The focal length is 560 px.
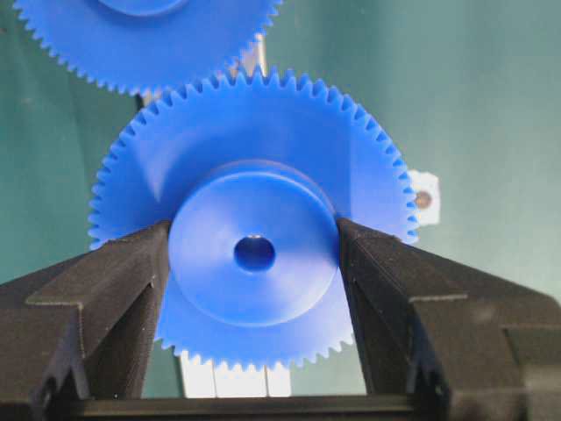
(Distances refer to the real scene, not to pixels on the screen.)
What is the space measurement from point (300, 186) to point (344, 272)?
1.14 inches

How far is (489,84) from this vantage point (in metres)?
0.298

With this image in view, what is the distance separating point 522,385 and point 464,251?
25.3cm

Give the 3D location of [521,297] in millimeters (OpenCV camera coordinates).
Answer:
(45, 16, 98)

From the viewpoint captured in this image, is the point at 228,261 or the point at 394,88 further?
the point at 394,88

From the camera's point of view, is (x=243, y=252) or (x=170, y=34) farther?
(x=170, y=34)

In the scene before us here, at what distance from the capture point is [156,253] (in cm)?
15.2

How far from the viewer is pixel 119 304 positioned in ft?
0.410

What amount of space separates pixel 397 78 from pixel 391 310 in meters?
0.210

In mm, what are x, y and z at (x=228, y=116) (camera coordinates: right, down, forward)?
(-12, -26, 159)

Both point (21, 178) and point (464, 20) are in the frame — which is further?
point (21, 178)

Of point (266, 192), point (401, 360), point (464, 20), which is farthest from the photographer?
point (464, 20)

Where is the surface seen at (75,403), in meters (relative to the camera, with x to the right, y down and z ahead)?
(-0.031, 0.032, 0.089)

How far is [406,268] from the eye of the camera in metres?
0.116

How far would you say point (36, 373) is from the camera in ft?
0.282

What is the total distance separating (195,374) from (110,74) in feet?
0.594

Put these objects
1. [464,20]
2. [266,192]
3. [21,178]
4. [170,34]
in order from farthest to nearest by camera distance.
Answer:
[21,178] > [464,20] > [170,34] > [266,192]

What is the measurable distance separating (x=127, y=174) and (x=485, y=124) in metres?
0.215

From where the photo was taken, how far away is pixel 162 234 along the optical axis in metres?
0.157

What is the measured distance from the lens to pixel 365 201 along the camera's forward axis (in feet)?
0.551

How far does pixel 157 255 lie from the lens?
0.506 ft

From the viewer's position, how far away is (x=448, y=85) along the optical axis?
29.9cm

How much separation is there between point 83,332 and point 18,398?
0.022m
